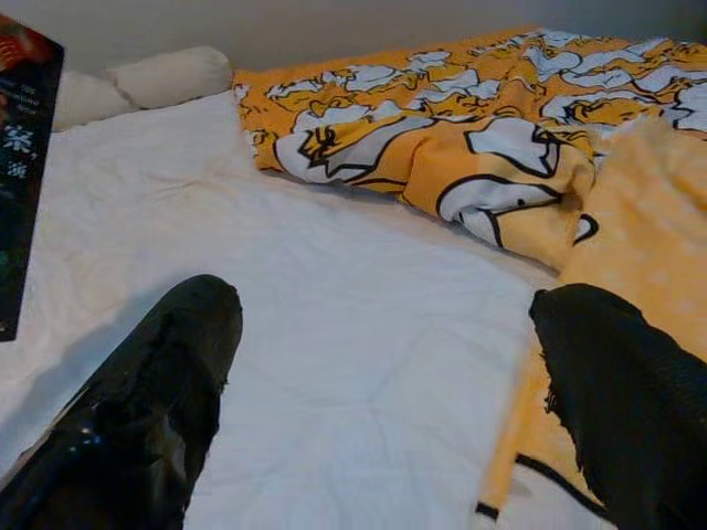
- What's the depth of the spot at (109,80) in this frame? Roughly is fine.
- 42 inches
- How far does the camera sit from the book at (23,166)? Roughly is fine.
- 11 inches
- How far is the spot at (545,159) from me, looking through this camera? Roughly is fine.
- 16 inches
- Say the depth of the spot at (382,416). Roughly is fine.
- 11 inches
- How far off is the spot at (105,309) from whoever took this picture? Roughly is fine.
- 16 inches
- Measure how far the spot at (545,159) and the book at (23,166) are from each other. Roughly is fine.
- 16 inches
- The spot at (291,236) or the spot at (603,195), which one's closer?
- the spot at (603,195)
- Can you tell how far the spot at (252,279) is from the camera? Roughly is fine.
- 17 inches
